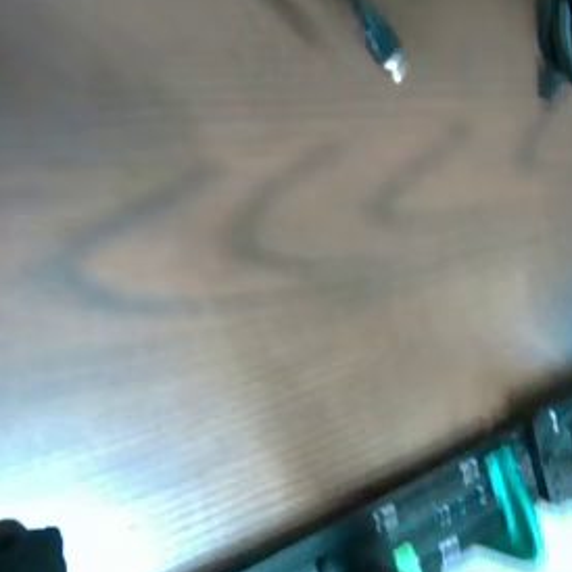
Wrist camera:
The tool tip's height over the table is 267 millimetres.
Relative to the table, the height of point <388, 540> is 22 millimetres.
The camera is 347 millimetres above the table.
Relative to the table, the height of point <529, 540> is 38 millimetres.
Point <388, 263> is 0 millimetres above the table.
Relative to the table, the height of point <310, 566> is 19 millimetres.
